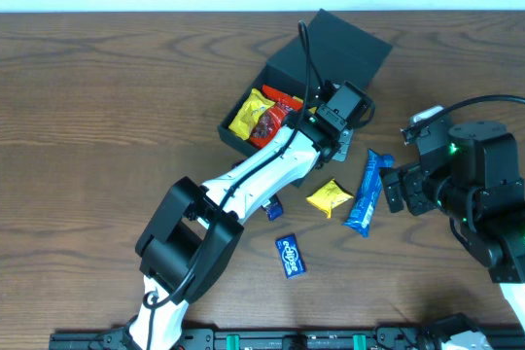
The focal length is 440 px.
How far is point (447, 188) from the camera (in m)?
0.535
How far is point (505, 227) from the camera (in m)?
0.427
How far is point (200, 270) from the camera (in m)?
0.482
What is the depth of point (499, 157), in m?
0.445
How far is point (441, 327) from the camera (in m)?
0.697
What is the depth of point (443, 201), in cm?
54.2
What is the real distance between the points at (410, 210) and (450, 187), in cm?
7.8
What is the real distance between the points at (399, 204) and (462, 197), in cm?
12.2
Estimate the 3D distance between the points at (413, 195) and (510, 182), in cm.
14.5
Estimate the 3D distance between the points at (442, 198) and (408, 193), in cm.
5.1
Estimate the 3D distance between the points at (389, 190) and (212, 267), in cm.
26.4
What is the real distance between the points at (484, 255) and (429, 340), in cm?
32.1
